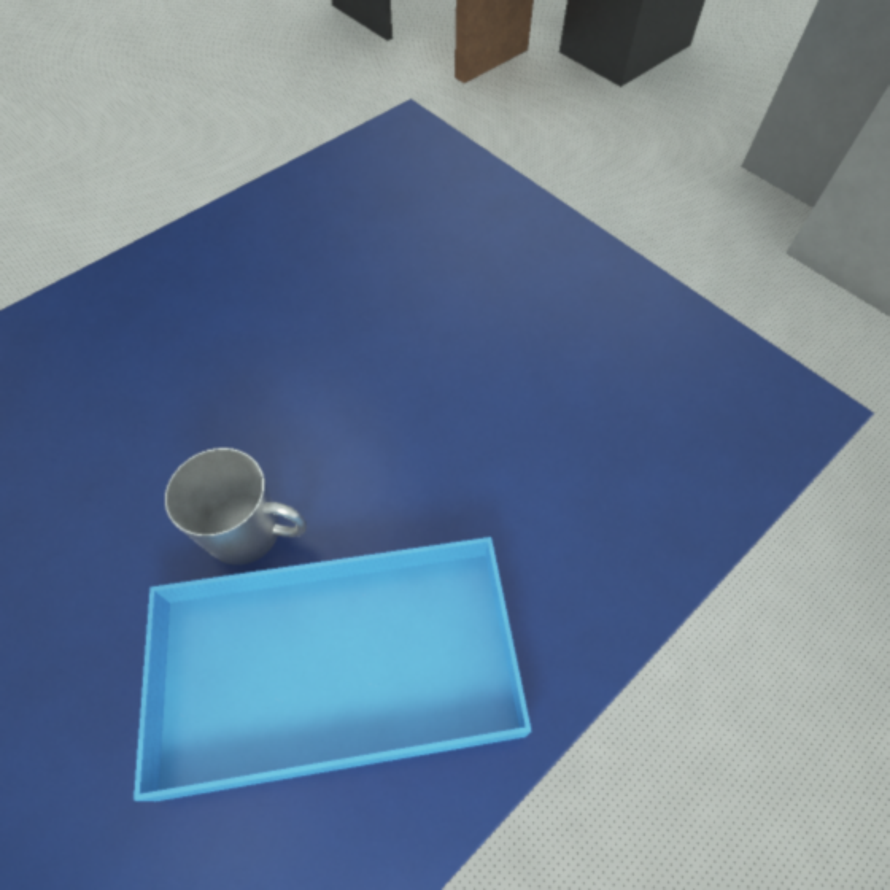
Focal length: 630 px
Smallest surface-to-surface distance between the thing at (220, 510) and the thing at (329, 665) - 0.02 metres
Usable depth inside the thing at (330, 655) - 0.04 metres
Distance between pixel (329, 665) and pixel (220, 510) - 0.19 metres
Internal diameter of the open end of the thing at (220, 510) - 0.08 metres
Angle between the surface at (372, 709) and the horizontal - 0 degrees
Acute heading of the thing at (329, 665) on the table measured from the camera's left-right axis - 9 degrees
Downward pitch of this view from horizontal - 60 degrees
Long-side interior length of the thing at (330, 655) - 0.30 metres
